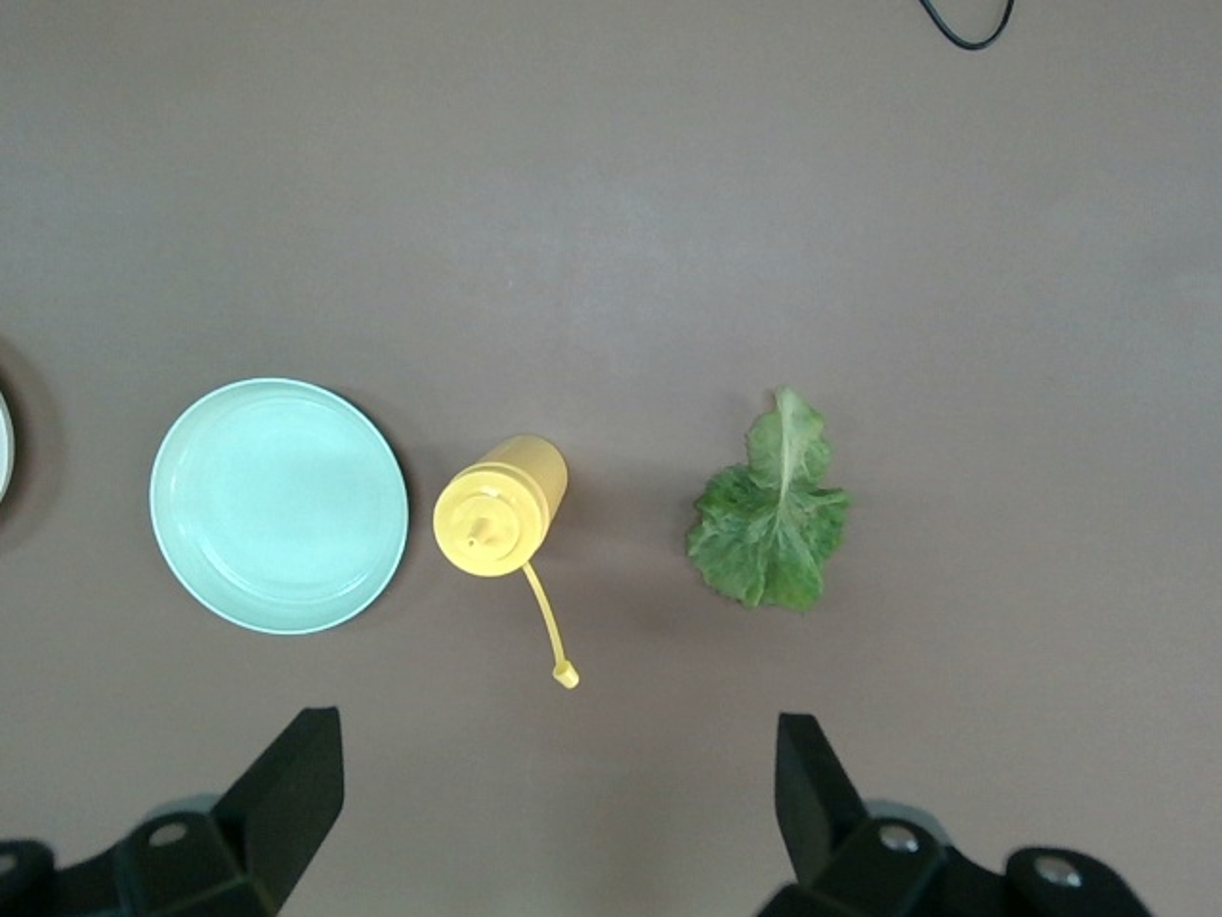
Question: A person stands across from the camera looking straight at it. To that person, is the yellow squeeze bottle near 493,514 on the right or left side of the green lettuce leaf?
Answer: Right.

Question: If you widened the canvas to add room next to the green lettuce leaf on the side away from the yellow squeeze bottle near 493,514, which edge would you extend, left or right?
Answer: Right.

